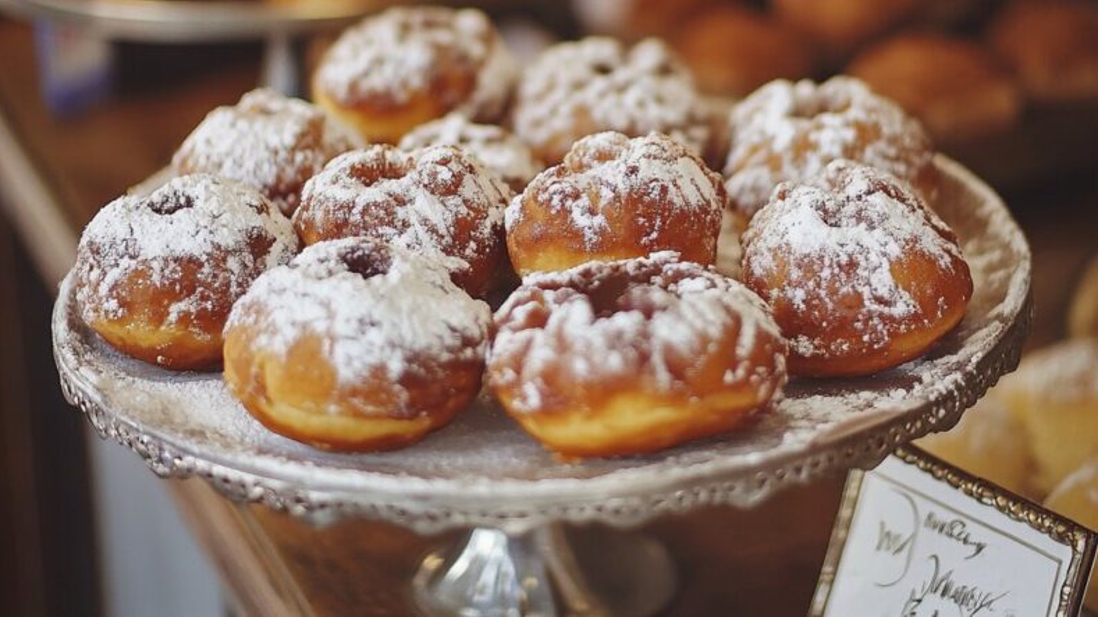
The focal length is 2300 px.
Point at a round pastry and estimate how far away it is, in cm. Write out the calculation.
Pixel: (633, 357)
Edges: (491, 362), (785, 347)
Size in the image = √((785 − 491)² + (362 − 347)²) = 294 px
Actual size ≈ 7.9 cm
Distance = focal length × actual size ÷ size in the image = 2300 × 7.9 ÷ 294 = 61.8 cm
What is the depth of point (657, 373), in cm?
61.2
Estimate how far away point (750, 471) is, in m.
0.61
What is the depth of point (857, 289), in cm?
65.6
